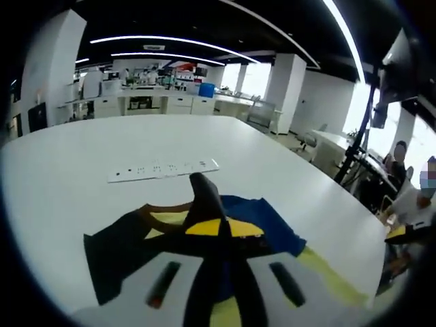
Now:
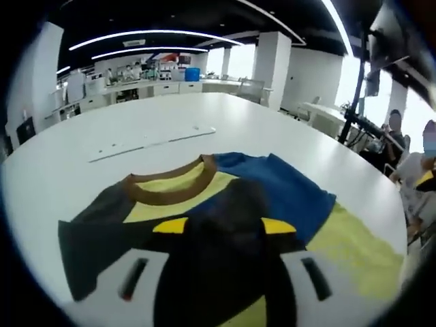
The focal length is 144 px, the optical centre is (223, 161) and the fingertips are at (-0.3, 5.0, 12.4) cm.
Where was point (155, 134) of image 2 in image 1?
[167, 164]
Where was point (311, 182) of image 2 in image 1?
[288, 228]
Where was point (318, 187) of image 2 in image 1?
[293, 232]
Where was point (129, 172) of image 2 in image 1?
[145, 201]
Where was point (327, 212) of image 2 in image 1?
[296, 253]
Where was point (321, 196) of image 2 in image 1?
[294, 240]
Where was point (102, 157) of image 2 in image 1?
[120, 180]
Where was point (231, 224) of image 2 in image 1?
[220, 254]
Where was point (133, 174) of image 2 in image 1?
[149, 204]
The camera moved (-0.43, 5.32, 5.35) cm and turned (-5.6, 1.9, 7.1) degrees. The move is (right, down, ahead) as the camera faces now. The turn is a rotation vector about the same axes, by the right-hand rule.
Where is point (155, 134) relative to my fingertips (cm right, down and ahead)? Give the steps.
Same point in image 1: (167, 164)
Lens distortion: too large to triangulate
Depth by eye ≈ 29.7 cm
Right of the camera ≈ -15.4 cm
Down from the camera ≈ -6.0 cm
Offset = (right, down, depth) - fingertips = (-15.4, -6.0, 29.7) - (-0.3, 5.0, 12.4) = (-15.1, -11.0, 17.3) cm
Between the fingers? no
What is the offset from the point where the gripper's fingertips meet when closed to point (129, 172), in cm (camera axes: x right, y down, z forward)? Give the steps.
Same point in image 1: (145, 201)
Lens distortion: too large to triangulate
Depth by eye ≈ 18.7 cm
Right of the camera ≈ -14.4 cm
Down from the camera ≈ 1.7 cm
Offset = (right, down, depth) - fingertips = (-14.4, 1.7, 18.7) - (-0.3, 5.0, 12.4) = (-14.1, -3.3, 6.3) cm
Between the fingers? no
